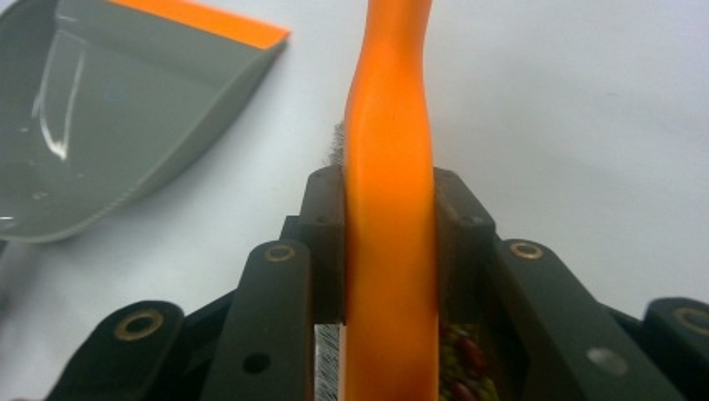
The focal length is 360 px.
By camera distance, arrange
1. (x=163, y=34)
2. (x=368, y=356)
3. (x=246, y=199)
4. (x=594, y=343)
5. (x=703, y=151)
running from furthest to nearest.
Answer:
(x=163, y=34) → (x=246, y=199) → (x=703, y=151) → (x=368, y=356) → (x=594, y=343)

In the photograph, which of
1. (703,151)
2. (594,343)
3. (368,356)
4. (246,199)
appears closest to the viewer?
(594,343)

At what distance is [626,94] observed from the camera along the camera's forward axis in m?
0.13

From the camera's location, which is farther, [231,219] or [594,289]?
[231,219]

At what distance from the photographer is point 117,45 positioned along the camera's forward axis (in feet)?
0.69

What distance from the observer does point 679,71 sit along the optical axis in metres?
0.13

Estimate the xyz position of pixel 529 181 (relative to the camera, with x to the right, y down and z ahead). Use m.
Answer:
(0.066, -0.007, 0.136)

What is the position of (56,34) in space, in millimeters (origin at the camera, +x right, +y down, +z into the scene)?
(-188, -105, 227)

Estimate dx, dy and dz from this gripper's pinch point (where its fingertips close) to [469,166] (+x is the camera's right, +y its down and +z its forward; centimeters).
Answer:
(3.7, -2.0, 3.1)

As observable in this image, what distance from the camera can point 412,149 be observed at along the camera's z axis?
3.05 inches

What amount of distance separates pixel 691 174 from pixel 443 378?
0.358 ft

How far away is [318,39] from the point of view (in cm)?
17.7

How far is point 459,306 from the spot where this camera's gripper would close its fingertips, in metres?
0.04

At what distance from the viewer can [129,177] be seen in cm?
19.1

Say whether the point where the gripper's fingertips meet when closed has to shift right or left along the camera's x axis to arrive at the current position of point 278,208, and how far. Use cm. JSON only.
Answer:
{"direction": "left", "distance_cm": 4.3}

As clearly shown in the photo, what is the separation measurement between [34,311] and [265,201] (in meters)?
0.15

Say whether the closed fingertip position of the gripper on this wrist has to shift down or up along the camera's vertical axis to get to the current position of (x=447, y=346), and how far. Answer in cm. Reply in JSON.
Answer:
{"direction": "down", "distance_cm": 4.6}

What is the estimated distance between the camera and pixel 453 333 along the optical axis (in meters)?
0.13

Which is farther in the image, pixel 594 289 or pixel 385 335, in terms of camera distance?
pixel 594 289

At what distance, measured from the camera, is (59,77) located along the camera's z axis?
0.22 m

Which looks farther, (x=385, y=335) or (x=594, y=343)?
(x=385, y=335)

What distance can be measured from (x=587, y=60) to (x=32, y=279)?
291 mm

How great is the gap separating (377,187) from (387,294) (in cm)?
2.4

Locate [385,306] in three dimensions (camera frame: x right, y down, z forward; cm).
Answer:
(0.7, 2.4, 8.0)

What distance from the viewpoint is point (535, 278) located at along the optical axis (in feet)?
0.21

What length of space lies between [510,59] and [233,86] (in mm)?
120

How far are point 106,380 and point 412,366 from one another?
2.23 inches
